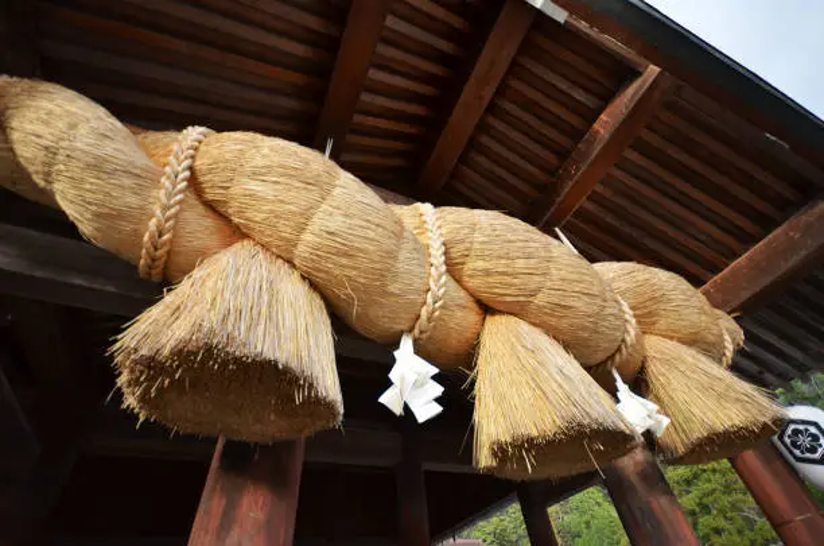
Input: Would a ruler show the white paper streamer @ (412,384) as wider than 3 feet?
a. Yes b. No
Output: b.
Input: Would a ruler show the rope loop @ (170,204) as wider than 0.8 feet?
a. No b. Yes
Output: a.
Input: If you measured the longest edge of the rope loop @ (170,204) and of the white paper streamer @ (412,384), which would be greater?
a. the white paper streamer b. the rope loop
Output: b.
